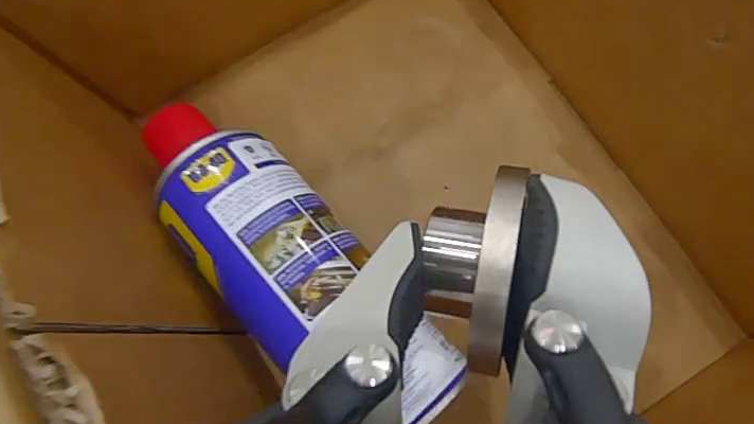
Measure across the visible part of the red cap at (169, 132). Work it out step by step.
Real size: about 3.2 cm
Edges: (147, 148), (201, 111)
Size in pixels = sqrt((201 - 147)^2 + (148 - 111)^2) = 65 px
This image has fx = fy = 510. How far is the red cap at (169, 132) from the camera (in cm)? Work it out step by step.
Depth = focal length * real size / size in pixels = 510 * 3.2 / 65 = 25.1 cm
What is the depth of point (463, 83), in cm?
29.5
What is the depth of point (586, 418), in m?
0.074
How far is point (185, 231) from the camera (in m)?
0.217
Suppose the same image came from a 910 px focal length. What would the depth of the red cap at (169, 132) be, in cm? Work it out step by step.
Depth = focal length * real size / size in pixels = 910 * 3.2 / 65 = 44.8 cm
